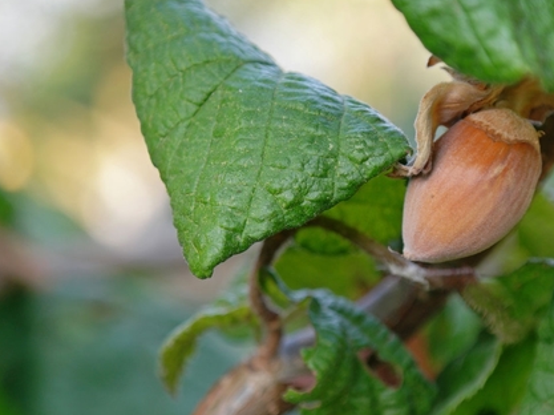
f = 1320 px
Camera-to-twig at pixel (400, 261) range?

16.2 cm.

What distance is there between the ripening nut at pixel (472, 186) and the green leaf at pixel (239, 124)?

2.7 cm.

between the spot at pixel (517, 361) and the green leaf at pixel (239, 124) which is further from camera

The spot at pixel (517, 361).

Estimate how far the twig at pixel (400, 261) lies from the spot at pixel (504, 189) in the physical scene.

1.8 cm.

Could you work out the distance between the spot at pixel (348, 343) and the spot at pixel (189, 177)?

3.5 cm.

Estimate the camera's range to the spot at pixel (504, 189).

15.2 cm.

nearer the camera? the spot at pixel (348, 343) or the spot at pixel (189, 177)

The spot at pixel (189, 177).

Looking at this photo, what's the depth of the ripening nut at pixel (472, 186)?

15.1 cm.

